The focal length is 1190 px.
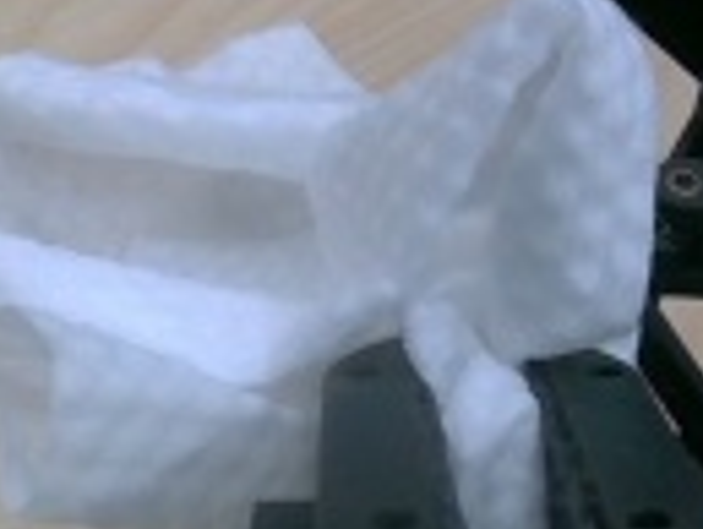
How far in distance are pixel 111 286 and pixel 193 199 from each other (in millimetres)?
17

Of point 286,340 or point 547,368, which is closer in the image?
point 547,368

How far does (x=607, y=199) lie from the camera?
0.10 m

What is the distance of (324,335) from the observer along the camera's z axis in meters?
0.12

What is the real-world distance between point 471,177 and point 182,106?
0.189 ft

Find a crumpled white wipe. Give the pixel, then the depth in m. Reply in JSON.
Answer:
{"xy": [269, 297], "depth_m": 0.132}

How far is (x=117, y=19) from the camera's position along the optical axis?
0.33m

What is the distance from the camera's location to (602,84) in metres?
0.10

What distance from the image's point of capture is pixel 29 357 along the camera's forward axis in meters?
0.12

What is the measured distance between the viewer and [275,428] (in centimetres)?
11.6

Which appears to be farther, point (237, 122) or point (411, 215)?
point (237, 122)

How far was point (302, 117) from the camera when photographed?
14.5cm

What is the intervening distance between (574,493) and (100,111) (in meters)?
0.09

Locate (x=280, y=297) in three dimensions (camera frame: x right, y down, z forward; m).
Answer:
(-0.008, 0.004, 0.131)

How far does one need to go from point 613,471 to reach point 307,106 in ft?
0.26

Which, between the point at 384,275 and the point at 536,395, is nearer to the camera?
the point at 536,395

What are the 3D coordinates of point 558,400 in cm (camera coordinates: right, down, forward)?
(1.6, 1.1, 9.2)

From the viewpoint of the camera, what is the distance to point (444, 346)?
0.10 metres
